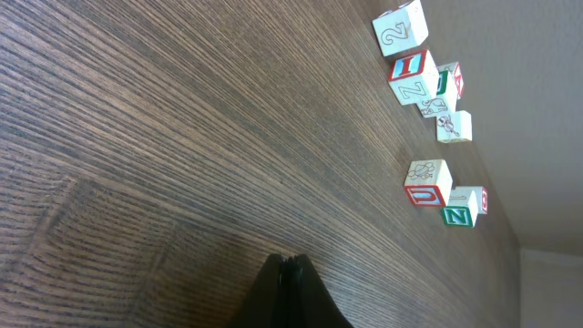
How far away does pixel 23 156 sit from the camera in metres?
0.083

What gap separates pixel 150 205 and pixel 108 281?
2.7cm

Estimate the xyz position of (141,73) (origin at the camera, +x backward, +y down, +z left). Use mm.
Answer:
(-107, -33, 55)

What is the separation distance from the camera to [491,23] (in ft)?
0.967

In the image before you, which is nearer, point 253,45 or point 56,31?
point 56,31

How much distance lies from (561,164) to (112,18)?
588 millimetres

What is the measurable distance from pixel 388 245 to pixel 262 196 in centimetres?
13.9

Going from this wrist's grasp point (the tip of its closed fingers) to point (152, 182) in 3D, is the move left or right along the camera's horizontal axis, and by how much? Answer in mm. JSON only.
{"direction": "left", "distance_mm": 50}

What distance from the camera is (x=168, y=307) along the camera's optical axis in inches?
4.29

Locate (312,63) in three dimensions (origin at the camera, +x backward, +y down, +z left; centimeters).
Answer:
(-17.9, -6.2, -1.3)

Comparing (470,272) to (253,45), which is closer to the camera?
(253,45)

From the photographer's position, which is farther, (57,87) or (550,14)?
(550,14)

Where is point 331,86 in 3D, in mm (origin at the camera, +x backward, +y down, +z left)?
(-191, -51, -26)

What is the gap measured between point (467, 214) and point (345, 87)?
20.9cm

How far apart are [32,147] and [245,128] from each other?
7.8 cm

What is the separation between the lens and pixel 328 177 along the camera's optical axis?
7.23 inches

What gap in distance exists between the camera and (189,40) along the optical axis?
12.1cm

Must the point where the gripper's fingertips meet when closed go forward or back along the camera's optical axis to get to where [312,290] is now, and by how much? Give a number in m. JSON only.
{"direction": "back", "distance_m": 0.027}

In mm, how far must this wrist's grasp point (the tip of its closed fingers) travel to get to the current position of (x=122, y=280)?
57

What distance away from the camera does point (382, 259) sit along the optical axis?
8.97 inches

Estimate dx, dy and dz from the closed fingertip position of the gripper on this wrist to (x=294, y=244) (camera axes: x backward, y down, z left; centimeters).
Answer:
(-6.4, 0.9, -0.3)

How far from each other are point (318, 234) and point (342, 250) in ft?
0.091

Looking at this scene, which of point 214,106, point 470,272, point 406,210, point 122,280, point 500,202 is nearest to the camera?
point 122,280

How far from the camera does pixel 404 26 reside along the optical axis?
22.1cm

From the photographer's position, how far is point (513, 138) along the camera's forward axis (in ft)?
1.401

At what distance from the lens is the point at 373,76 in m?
0.233

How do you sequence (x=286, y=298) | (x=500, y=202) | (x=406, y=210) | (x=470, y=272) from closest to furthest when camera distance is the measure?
(x=286, y=298)
(x=406, y=210)
(x=470, y=272)
(x=500, y=202)
